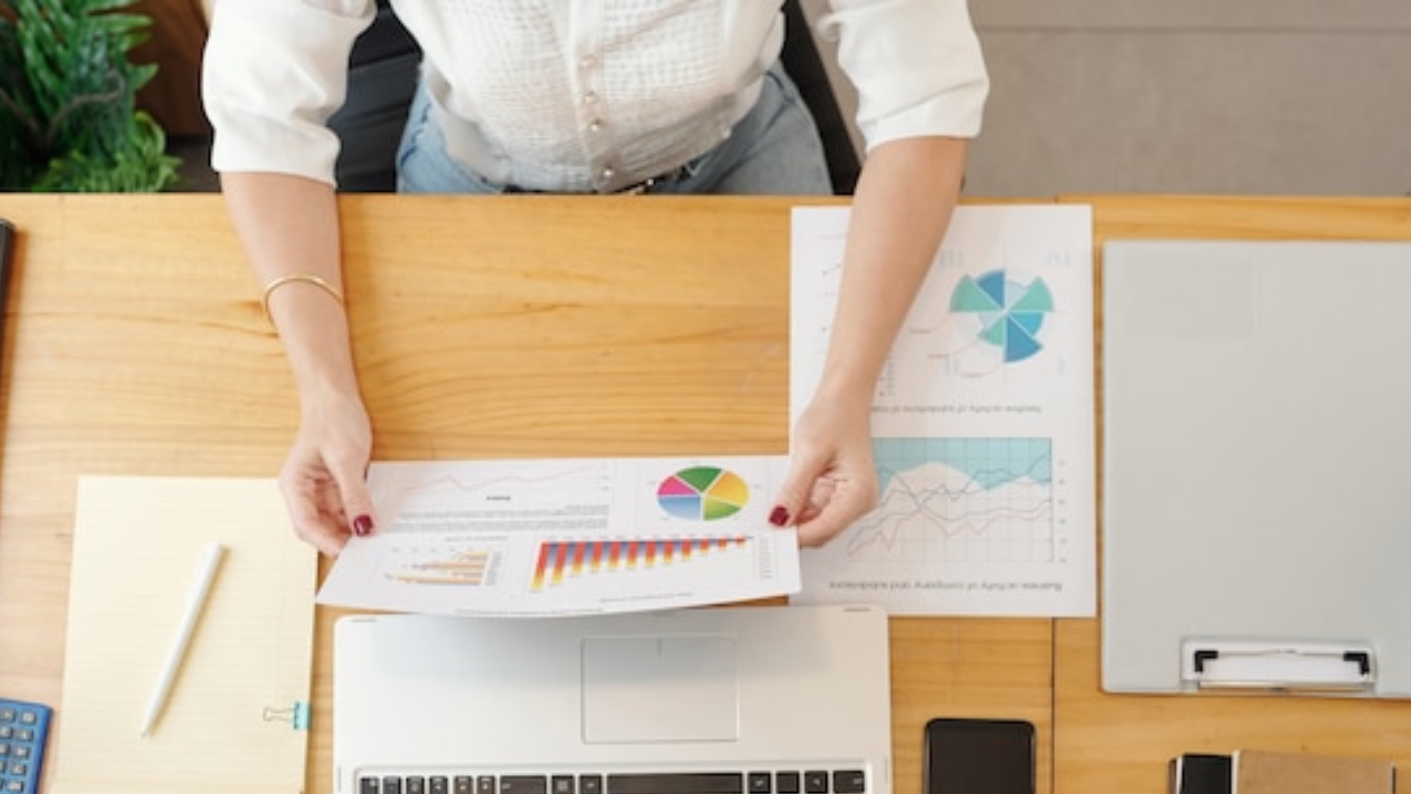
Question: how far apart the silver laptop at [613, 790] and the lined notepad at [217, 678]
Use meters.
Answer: around 0.286 meters

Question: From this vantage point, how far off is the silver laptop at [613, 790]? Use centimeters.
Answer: around 115.2 centimeters

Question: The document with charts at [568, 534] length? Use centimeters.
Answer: around 29.8 centimeters

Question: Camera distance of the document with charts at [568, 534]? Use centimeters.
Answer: around 116.5 centimeters

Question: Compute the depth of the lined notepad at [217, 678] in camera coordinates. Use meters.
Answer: around 1.207 meters

